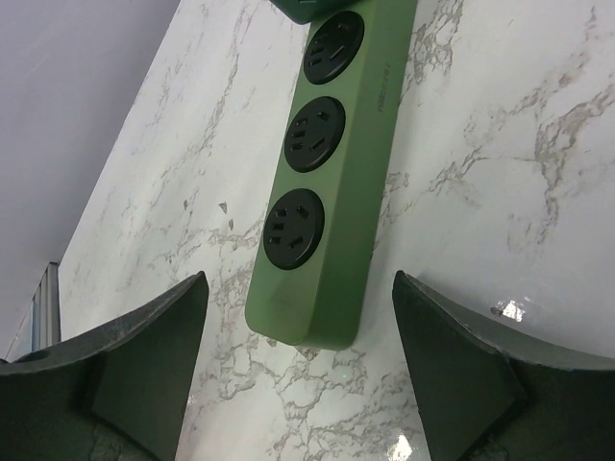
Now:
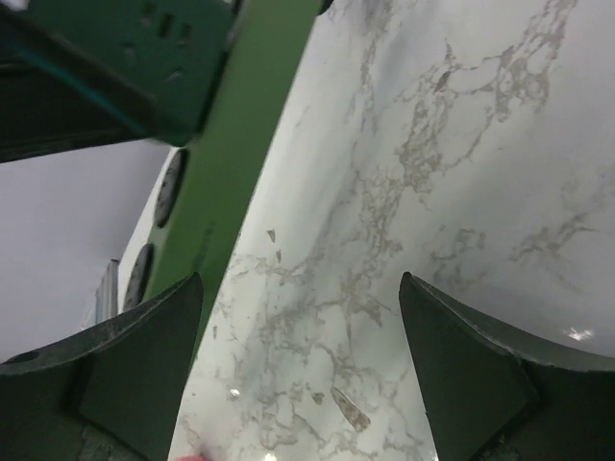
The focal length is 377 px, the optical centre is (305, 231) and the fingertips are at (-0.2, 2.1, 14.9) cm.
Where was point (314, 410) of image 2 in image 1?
[269, 352]
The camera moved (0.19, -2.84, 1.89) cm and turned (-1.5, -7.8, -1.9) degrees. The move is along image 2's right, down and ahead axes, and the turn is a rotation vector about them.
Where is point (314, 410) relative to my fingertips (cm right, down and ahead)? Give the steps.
In image 1: (269, 352)
Lens distortion: small
Without the rotation = (269, 352) rotated by (1.5, 7.8, 1.9) degrees = (317, 340)
Parallax in y = 340 - 410 = -70 px
Pixels from centre = 340 - 231 = 109 px
Depth = (focal length · move down - pixels from centre · move ahead) / parallax = (377 · (-2.84) - 109 · 1.89) / (-70) = (-1070.68 - 206.01) / (-70) = -1276.69 / (-70) = 18.2 cm
Right of the camera = (x - centre x) · depth / focal length = (314 - 305) · 18.2 / 377 = 0.4 cm
Down from the camera = (y - centre y) · depth / focal length = (410 - 231) · 18.2 / 377 = 8.6 cm
Offset = (right, down, depth) - fingertips = (0.4, 8.6, 18.2) - (-0.2, 2.1, 14.9) = (0.6, 6.5, 3.3) cm
Would closing now pinch that exact spot? no
